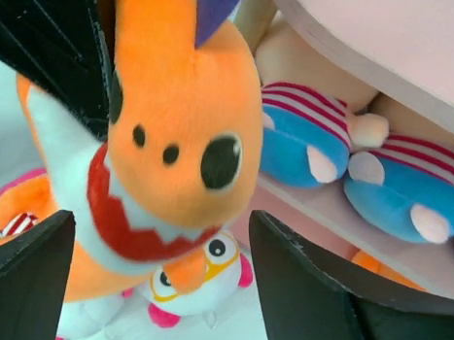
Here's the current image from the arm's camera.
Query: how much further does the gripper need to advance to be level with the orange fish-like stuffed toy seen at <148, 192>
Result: ~0.6 centimeters
